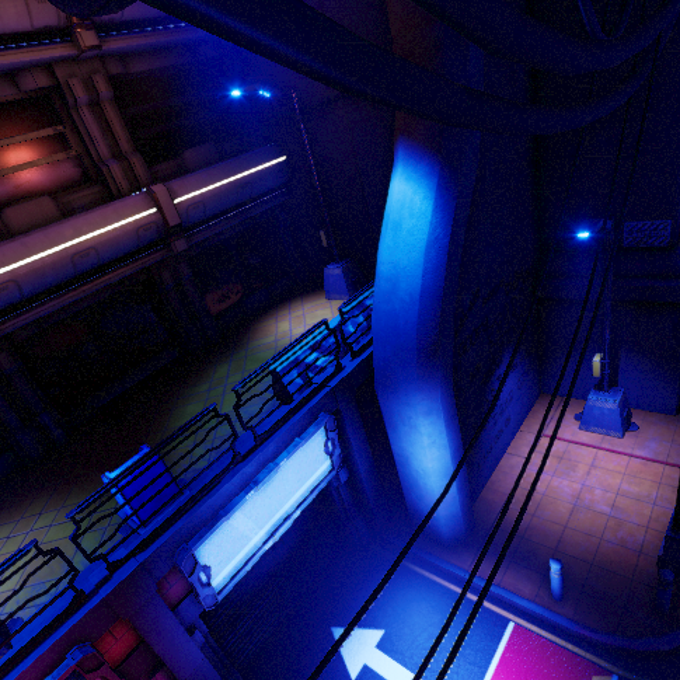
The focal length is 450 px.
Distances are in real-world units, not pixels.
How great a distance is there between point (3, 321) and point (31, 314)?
0.54 m

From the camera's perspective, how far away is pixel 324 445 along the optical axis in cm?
883

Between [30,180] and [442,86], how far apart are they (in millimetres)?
11481

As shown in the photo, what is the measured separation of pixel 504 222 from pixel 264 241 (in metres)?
8.11

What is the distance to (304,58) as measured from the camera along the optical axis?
4.87 ft

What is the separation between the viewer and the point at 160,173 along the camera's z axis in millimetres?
12380

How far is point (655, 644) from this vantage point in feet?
25.9

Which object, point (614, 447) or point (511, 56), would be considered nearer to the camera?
point (511, 56)

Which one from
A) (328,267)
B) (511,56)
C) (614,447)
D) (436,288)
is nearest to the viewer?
(511,56)

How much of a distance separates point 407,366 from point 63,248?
311 inches

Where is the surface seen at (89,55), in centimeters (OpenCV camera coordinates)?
(-571, -642, 1027)

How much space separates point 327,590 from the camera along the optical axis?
10412mm

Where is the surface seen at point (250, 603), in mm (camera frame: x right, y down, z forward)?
(-1933, 5654, 9207)

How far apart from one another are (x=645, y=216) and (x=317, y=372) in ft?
28.0

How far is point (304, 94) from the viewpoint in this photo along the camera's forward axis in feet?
42.3

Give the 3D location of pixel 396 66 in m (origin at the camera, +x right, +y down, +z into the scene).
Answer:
(0.21, -1.03, 1.78)

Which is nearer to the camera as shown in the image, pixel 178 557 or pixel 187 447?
pixel 178 557

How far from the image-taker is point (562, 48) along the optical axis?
254 cm

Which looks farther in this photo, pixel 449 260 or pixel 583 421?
pixel 583 421

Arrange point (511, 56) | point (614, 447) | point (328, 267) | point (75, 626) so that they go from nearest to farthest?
point (511, 56) → point (75, 626) → point (614, 447) → point (328, 267)

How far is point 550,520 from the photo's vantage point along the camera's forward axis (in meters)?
10.5

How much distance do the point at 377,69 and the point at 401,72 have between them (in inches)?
5.9

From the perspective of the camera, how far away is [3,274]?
8939 mm
